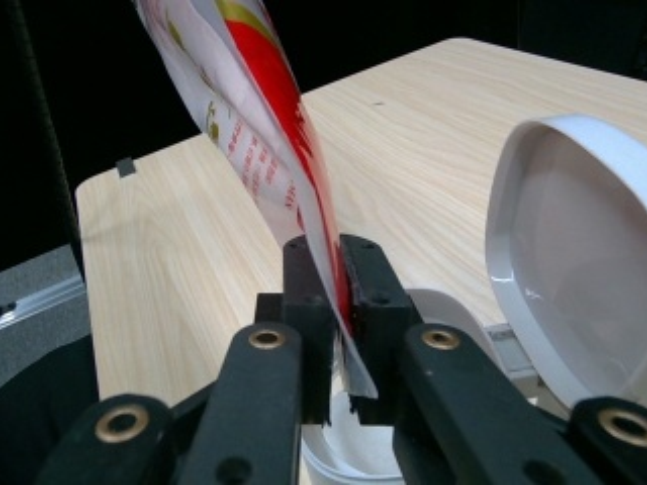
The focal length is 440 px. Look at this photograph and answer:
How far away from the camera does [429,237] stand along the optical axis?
355mm

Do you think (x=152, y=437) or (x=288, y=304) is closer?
(x=152, y=437)

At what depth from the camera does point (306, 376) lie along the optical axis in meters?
0.080

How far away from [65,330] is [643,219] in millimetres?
1366

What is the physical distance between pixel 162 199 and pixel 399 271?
0.905 ft

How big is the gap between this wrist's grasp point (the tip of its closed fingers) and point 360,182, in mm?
325

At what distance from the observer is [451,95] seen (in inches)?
21.13

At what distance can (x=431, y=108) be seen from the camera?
0.522 metres

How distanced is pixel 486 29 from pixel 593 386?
1583 millimetres

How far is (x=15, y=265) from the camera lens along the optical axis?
128.8 cm

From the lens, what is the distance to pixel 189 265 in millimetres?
376

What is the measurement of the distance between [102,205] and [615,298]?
19.33 inches

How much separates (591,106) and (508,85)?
0.097m

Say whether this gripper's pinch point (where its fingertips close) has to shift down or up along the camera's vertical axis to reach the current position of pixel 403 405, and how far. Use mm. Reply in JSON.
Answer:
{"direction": "down", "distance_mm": 22}

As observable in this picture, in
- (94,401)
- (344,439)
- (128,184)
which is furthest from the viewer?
(128,184)

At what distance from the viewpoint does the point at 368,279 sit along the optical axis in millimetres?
90

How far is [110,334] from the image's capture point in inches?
12.95

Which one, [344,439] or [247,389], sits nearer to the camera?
[247,389]

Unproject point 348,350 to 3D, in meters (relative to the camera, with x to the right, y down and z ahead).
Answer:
(0.005, 0.020, 0.083)

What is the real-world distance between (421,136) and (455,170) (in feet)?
0.247

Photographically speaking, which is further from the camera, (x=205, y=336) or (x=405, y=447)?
(x=205, y=336)

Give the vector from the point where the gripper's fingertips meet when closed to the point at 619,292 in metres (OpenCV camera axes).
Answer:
(0.075, 0.006, 0.005)

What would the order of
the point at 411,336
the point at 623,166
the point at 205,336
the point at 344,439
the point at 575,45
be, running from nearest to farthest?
the point at 411,336 < the point at 623,166 < the point at 344,439 < the point at 205,336 < the point at 575,45

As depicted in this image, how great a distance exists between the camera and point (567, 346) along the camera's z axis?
5.63 inches

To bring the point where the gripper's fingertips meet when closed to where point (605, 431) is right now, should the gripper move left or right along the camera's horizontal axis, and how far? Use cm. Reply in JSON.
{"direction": "right", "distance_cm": 3.6}

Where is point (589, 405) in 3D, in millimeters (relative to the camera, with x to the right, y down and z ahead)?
(37, 23, 63)

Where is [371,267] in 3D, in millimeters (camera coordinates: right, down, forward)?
(10, 5, 95)
